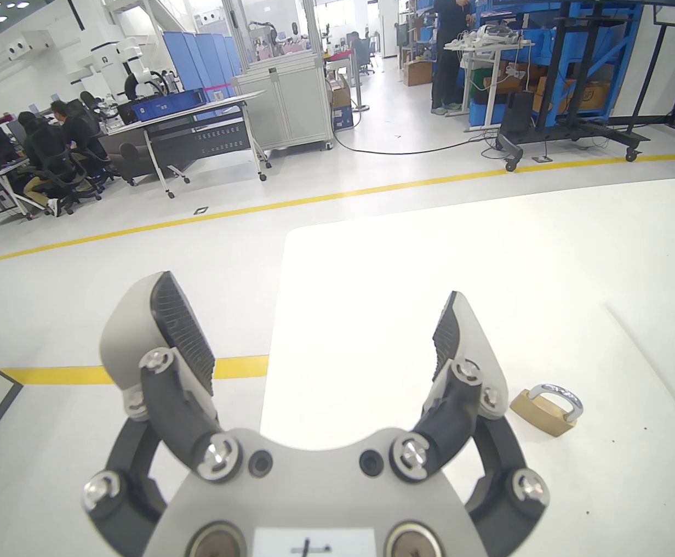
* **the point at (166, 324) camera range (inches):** 3.2
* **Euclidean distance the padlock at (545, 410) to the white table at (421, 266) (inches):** 9.1
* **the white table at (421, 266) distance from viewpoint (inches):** 15.9
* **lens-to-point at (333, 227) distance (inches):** 19.9
